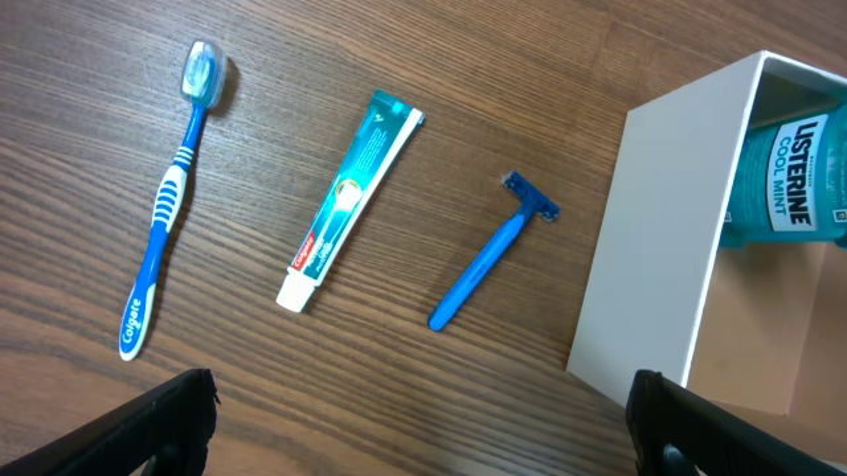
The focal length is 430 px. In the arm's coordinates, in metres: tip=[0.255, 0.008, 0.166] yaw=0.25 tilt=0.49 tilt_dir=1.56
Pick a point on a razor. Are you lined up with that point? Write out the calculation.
Razor: pixel (490, 258)
Spot straight below the gripper: (384, 297)
Error right in the picture ~ 0.065 m
Error up in the picture ~ 0.026 m
Picture right, in the arm's axes = (cos(yaw), sin(yaw)) = (cos(0.25), sin(0.25)) = (0.969, 0.247)
Picture up, in the arm's axes = (-sin(yaw), cos(yaw)) = (-0.247, 0.969)
Move = error right * picture right + error up * picture up = 0.065 * (0.969, 0.247) + 0.026 * (-0.247, 0.969) = (0.057, 0.041) m
New position = tip + move = (0.255, 0.008) + (0.057, 0.041) = (0.312, 0.049) m
Length of the move = sqrt(0.057**2 + 0.041**2) = 0.070 m
Lined up (within 0.02 m)? 0.070 >= 0.02, so no
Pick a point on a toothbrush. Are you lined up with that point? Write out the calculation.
Toothbrush: pixel (166, 213)
Spot straight below the gripper: (384, 297)
Error right in the picture ~ -0.123 m
Error up in the picture ~ 0.050 m
Picture right, in the arm's axes = (cos(yaw), sin(yaw)) = (cos(0.25), sin(0.25)) = (0.969, 0.247)
Picture up, in the arm's axes = (-sin(yaw), cos(yaw)) = (-0.247, 0.969)
Move = error right * picture right + error up * picture up = -0.123 * (0.969, 0.247) + 0.050 * (-0.247, 0.969) = (-0.132, 0.018) m
New position = tip + move = (0.255, 0.008) + (-0.132, 0.018) = (0.123, 0.026) m
Length of the move = sqrt((-0.132)**2 + 0.018**2) = 0.133 m
Lined up (within 0.02 m)? 0.133 >= 0.02, so no
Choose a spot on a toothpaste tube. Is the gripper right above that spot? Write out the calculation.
Toothpaste tube: pixel (351, 198)
Spot straight below the gripper: (384, 297)
Error right in the picture ~ -0.020 m
Error up in the picture ~ 0.060 m
Picture right, in the arm's axes = (cos(yaw), sin(yaw)) = (cos(0.25), sin(0.25)) = (0.969, 0.247)
Picture up, in the arm's axes = (-sin(yaw), cos(yaw)) = (-0.247, 0.969)
Move = error right * picture right + error up * picture up = -0.020 * (0.969, 0.247) + 0.060 * (-0.247, 0.969) = (-0.034, 0.053) m
New position = tip + move = (0.255, 0.008) + (-0.034, 0.053) = (0.221, 0.061) m
Length of the move = sqrt((-0.034)**2 + 0.053**2) = 0.063 m
Lined up (within 0.02 m)? 0.063 >= 0.02, so no
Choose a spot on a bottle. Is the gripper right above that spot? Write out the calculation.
Bottle: pixel (794, 179)
Spot straight below the gripper: (384, 297)
Error right in the picture ~ 0.198 m
Error up in the picture ~ 0.067 m
Picture right, in the arm's axes = (cos(yaw), sin(yaw)) = (cos(0.25), sin(0.25)) = (0.969, 0.247)
Picture up, in the arm's axes = (-sin(yaw), cos(yaw)) = (-0.247, 0.969)
Move = error right * picture right + error up * picture up = 0.198 * (0.969, 0.247) + 0.067 * (-0.247, 0.969) = (0.175, 0.114) m
New position = tip + move = (0.255, 0.008) + (0.175, 0.114) = (0.430, 0.122) m
Length of the move = sqrt(0.175**2 + 0.114**2) = 0.209 m
Lined up (within 0.02 m)? 0.209 >= 0.02, so no
